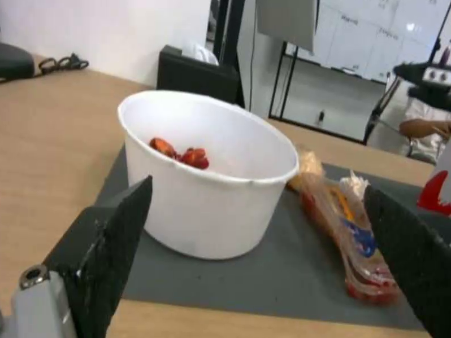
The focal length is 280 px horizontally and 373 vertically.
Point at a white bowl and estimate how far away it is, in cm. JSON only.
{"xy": [212, 213], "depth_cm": 29.0}
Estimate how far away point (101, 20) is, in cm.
73.1
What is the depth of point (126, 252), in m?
0.10
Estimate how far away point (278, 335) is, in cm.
27.7
